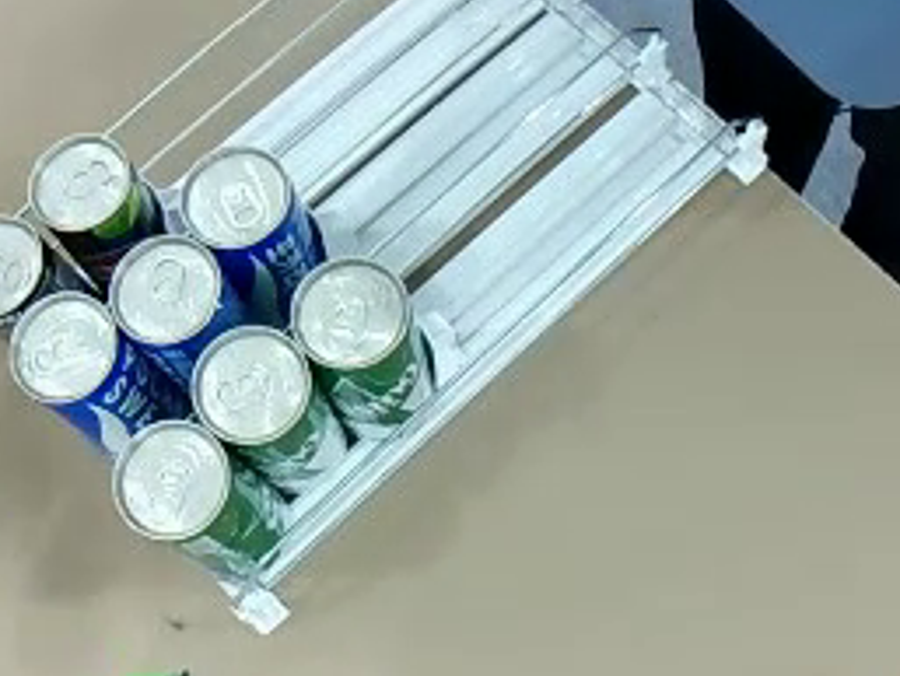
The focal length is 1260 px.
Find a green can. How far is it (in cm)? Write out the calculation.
Position in the image: (358, 338)
Endpoints: (318, 371), (413, 318)
Size in the image = sqrt((413 - 318)^2 + (371 - 318)^2) = 109 px
Real size: about 4.6 cm
Depth = focal length * real size / size in the image = 1260 * 4.6 / 109 = 53.2 cm
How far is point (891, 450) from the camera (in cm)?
65.6
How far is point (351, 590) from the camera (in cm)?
64.1
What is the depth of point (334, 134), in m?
0.710
